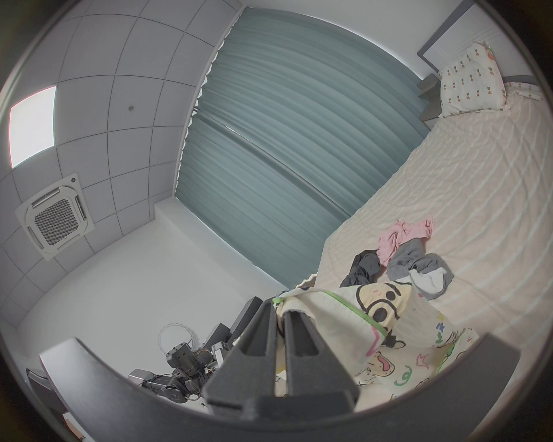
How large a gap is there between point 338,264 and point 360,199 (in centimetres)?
86.2

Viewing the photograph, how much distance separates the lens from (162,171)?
1996 millimetres

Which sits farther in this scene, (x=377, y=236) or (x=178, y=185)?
(x=178, y=185)

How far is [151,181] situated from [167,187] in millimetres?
417

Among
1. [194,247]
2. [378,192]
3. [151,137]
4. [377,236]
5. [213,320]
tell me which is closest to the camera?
[377,236]

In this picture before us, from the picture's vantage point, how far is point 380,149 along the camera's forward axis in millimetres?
1200

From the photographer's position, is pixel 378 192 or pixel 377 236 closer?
pixel 377 236

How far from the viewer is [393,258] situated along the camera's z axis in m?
0.489

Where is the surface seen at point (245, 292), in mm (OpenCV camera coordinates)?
(-484, 1129, 2215)

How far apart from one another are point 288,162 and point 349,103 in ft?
2.938

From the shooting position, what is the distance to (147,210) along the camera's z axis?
216.1cm

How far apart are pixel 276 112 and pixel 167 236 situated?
2.650 meters

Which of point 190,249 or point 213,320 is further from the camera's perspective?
point 190,249

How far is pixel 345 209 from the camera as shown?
1.595 metres

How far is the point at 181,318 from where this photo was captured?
1.654 metres

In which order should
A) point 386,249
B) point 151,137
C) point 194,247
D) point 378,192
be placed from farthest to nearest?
point 194,247, point 151,137, point 378,192, point 386,249

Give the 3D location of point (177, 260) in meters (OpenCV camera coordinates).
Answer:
(-1.664, 0.658, 2.197)

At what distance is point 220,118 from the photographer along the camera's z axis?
5.301 feet

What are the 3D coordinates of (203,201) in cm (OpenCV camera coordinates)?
(-123.6, -33.0, 235.8)

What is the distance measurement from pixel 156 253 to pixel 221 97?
2.569 m

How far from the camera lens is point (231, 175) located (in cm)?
194.4

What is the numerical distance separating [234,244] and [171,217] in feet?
3.987

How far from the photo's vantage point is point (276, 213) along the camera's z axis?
1959mm
